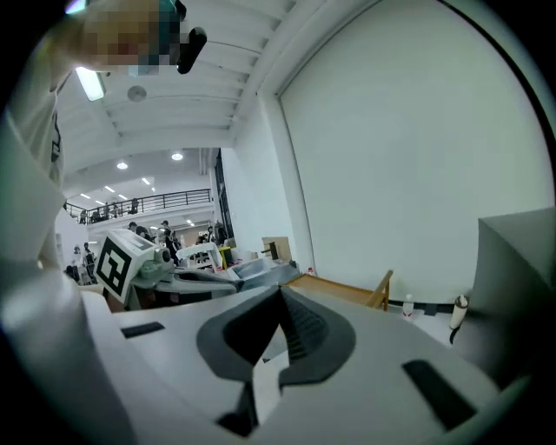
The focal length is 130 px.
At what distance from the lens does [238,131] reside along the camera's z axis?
6.408ft

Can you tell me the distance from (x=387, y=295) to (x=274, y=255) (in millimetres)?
986

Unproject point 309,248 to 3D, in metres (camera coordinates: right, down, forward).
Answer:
(0.261, 0.228, 1.177)

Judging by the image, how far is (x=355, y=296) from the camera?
0.617 meters

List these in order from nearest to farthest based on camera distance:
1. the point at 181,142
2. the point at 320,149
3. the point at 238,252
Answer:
the point at 320,149 < the point at 181,142 < the point at 238,252

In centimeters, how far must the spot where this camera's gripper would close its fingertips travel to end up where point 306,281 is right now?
97.2

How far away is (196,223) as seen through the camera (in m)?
6.939

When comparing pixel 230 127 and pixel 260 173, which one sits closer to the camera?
pixel 260 173

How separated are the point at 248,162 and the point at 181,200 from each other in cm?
732.5

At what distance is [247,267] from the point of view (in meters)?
1.343

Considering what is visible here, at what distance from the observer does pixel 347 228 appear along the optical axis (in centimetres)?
89.2

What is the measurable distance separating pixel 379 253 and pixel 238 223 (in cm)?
248.8

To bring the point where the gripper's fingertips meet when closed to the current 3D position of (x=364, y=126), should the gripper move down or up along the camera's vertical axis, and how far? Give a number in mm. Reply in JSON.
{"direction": "up", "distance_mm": 665}

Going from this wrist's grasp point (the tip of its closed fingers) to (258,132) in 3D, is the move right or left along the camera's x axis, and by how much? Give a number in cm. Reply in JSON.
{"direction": "left", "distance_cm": 26.2}

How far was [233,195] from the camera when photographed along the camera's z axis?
2710 millimetres

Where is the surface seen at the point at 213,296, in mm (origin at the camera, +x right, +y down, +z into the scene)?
(-88, 96, 147)

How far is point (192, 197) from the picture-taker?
6914 millimetres

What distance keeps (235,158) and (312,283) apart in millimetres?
2351

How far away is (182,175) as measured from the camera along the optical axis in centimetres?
636.4

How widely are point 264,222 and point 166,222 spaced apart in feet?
18.967

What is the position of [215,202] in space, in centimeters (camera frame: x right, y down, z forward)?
(-355.3, -111.0, 667.8)

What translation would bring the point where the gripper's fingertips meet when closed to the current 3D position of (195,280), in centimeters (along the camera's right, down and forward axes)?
(-12.7, 3.7, 6.9)

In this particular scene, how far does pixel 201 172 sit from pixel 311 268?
8.443 metres

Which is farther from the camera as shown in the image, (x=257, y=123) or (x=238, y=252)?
(x=238, y=252)

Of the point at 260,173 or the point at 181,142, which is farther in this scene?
the point at 181,142

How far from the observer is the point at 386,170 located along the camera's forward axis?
0.608 meters

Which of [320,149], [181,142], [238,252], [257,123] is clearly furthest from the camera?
[238,252]
